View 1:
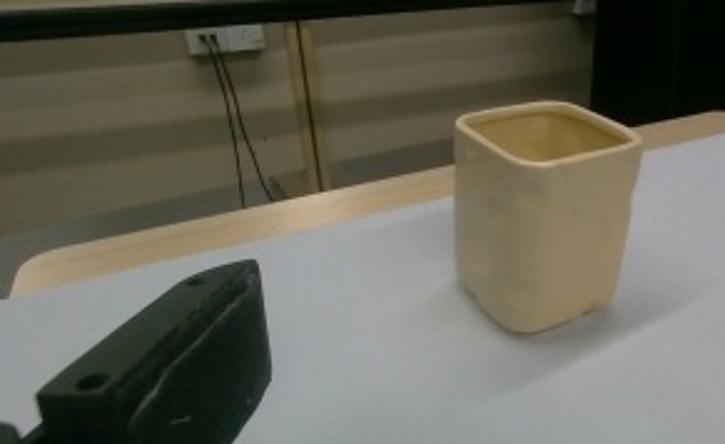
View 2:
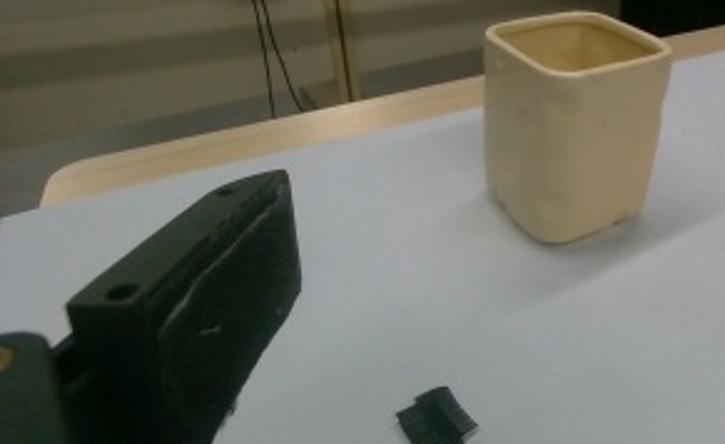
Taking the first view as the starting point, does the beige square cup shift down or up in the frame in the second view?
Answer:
up
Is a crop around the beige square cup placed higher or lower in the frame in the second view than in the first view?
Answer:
higher
